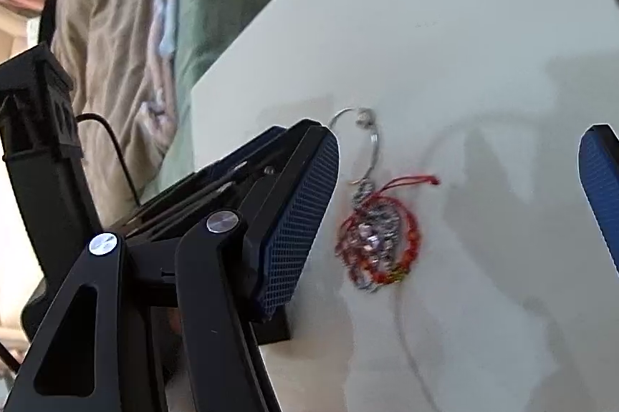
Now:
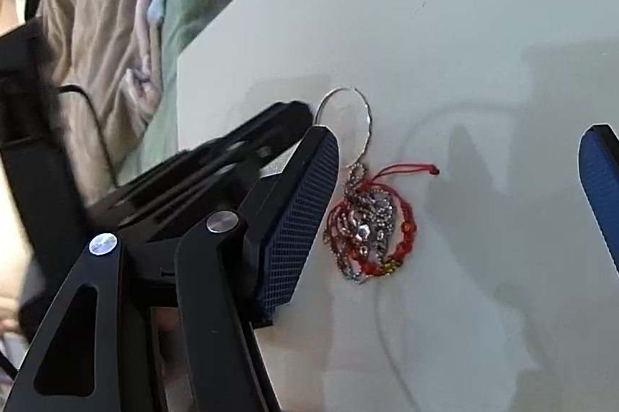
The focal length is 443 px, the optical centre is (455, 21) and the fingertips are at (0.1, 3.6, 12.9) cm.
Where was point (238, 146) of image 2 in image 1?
[242, 165]
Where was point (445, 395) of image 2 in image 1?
[463, 398]
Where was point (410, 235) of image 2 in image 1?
[415, 243]
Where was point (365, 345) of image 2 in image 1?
[381, 352]
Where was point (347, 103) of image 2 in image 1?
[353, 123]
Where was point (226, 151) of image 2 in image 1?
[231, 170]
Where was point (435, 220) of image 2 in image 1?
[447, 230]
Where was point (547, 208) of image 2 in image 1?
[553, 214]
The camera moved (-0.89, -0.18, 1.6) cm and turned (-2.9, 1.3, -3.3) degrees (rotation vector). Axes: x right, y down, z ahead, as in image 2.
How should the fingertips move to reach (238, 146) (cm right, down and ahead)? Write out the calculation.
Same point in image 1: (242, 165)
Lens distortion: too large to triangulate
Depth by eye ≈ 18.0 cm
Right of the camera ≈ -10.0 cm
Down from the camera ≈ 5.8 cm
Offset = (right, down, depth) - fingertips = (-10.0, 5.8, 18.0) - (0.1, 3.6, 12.9) = (-10.1, 2.2, 5.1) cm
Would closing now pinch that exact spot? no
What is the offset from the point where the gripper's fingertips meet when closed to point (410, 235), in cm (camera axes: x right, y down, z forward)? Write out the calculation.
Same point in image 1: (415, 243)
Lens distortion: too large to triangulate
Depth by eye ≈ 21.1 cm
Right of the camera ≈ -2.4 cm
Down from the camera ≈ 11.2 cm
Offset = (right, down, depth) - fingertips = (-2.4, 11.2, 21.1) - (0.1, 3.6, 12.9) = (-2.5, 7.6, 8.2) cm
Would closing now pinch that exact spot? no
